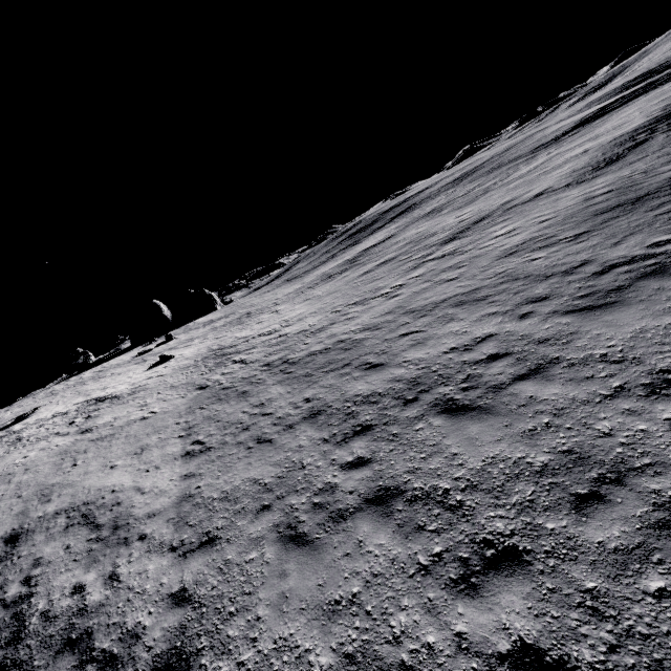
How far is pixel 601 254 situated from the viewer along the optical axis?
998 centimetres

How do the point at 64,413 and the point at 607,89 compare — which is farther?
the point at 607,89

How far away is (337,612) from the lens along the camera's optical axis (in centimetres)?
468

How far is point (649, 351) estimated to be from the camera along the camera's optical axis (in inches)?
237

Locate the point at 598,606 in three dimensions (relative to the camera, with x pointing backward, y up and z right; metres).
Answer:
(-3.49, -2.82, 2.74)

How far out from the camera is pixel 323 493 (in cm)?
686

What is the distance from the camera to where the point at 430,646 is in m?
3.88

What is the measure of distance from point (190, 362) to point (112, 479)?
15315mm

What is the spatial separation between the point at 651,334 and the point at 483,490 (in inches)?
178

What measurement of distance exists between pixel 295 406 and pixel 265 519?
432 centimetres

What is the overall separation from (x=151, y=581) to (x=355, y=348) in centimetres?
887

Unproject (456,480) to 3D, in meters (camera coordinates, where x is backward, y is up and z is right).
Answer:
(-5.61, -2.43, 2.02)

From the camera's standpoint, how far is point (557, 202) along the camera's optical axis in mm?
17234

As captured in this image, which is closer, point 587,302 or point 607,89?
point 587,302

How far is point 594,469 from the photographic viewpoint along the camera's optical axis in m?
4.68

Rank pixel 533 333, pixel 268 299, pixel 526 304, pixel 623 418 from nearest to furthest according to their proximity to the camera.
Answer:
pixel 623 418 → pixel 533 333 → pixel 526 304 → pixel 268 299

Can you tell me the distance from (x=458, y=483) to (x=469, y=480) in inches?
7.0

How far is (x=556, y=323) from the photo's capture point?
812 centimetres

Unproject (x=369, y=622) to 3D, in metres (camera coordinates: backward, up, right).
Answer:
(-4.39, -3.75, 0.45)

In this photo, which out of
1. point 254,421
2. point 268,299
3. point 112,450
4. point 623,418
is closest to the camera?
point 623,418

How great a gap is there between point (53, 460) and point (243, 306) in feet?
152

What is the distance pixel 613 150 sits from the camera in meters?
20.3

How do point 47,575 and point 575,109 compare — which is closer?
point 47,575
